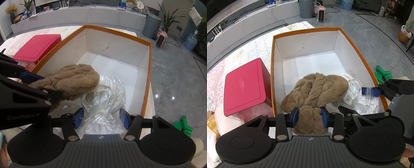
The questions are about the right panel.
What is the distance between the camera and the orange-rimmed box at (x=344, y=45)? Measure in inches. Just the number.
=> 10.2
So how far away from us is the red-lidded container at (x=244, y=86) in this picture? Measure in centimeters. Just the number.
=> 16.4
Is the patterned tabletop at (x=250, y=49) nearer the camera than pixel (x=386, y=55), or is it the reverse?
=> patterned tabletop at (x=250, y=49)
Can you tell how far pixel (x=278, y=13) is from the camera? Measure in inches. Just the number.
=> 45.6
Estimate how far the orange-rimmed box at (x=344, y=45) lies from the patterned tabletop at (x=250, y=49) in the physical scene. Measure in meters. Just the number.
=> 0.430
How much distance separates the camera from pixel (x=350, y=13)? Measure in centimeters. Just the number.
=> 151.0
